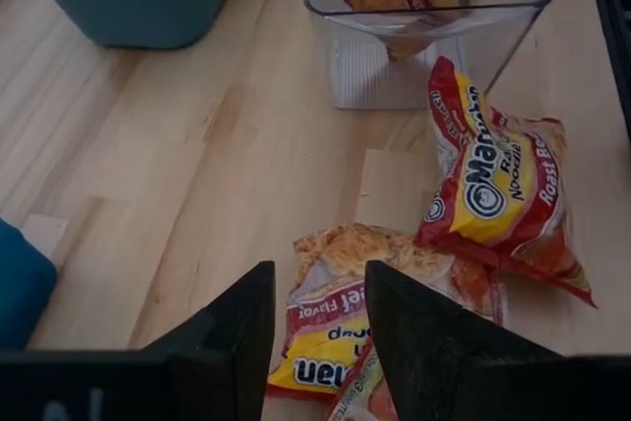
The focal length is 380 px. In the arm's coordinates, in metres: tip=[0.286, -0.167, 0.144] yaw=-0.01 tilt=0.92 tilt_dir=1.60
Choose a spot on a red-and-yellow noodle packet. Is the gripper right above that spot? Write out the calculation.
Red-and-yellow noodle packet: at (496, 218)
Where the gripper would land: (322, 358)
Error right in the picture ≈ 0.095 m
Error up in the picture ≈ 0.064 m
Picture right, in the arm's axes = (cos(yaw), sin(yaw)) = (cos(-0.01), sin(-0.01)) = (1.000, -0.010)
Picture up, in the arm's axes = (-sin(yaw), cos(yaw)) = (0.010, 1.000)
Move = error right · picture right + error up · picture up = 0.095 · (1.000, -0.010) + 0.064 · (0.010, 1.000) = (0.096, 0.063) m
Target = tip + move = (0.286, -0.167) + (0.096, 0.063) = (0.382, -0.104) m
Length of the move = √(0.096² + 0.063²) = 0.115 m
Lined up (within 0.02 m)? 0.115 ≥ 0.02, so no
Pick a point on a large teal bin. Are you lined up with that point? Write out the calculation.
Large teal bin: at (140, 23)
Where the gripper would land: (322, 358)
Error right in the picture ≈ -0.167 m
Error up in the picture ≈ 0.322 m
Picture right, in the arm's axes = (cos(yaw), sin(yaw)) = (cos(-0.01), sin(-0.01)) = (1.000, -0.010)
Picture up, in the arm's axes = (-sin(yaw), cos(yaw)) = (0.010, 1.000)
Move = error right · picture right + error up · picture up = -0.167 · (1.000, -0.010) + 0.322 · (0.010, 1.000) = (-0.164, 0.324) m
Target = tip + move = (0.286, -0.167) + (-0.164, 0.324) = (0.122, 0.157) m
Length of the move = √((-0.164)² + 0.324²) = 0.363 m
Lined up (within 0.02 m)? 0.363 ≥ 0.02, so no
